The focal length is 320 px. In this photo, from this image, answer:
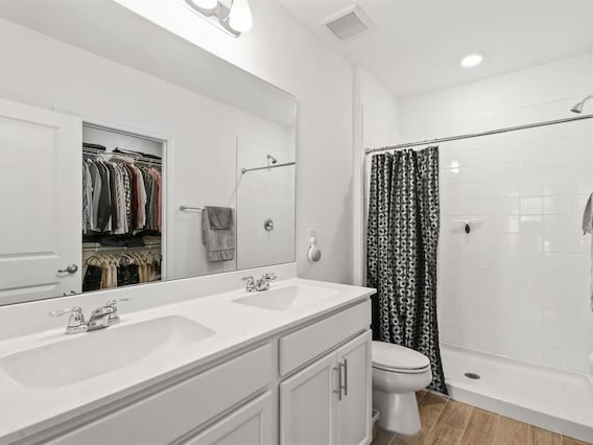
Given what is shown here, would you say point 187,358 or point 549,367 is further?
point 549,367

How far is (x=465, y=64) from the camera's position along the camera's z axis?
8.07 ft

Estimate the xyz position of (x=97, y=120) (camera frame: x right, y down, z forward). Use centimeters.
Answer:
(-68, -35, 107)

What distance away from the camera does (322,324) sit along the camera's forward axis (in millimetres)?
1245

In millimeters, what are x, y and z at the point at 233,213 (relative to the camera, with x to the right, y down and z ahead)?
(-312, -44, 1554)

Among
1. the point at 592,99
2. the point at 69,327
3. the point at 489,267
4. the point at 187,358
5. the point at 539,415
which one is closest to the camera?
the point at 187,358

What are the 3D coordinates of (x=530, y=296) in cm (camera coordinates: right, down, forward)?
(183, 57, 251)

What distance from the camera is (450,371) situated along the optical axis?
2.46 meters

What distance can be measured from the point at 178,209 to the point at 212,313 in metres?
0.46

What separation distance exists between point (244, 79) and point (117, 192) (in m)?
0.86

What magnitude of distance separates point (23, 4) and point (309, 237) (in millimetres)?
1594

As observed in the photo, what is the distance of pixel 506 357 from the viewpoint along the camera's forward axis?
257cm

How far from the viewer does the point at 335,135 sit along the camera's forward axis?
2277mm

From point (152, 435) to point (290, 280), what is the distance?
3.93 feet

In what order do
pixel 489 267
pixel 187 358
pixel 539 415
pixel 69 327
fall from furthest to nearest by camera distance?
1. pixel 489 267
2. pixel 539 415
3. pixel 69 327
4. pixel 187 358

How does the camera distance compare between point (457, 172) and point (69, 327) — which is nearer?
point (69, 327)

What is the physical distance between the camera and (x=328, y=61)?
7.22ft

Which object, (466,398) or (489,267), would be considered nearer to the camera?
(466,398)

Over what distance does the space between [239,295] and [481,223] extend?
2240mm

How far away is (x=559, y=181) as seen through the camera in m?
2.40

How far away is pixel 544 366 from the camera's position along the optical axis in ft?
7.97

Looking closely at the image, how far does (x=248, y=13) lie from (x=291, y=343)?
1427 mm

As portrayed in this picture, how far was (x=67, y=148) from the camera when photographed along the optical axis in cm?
100
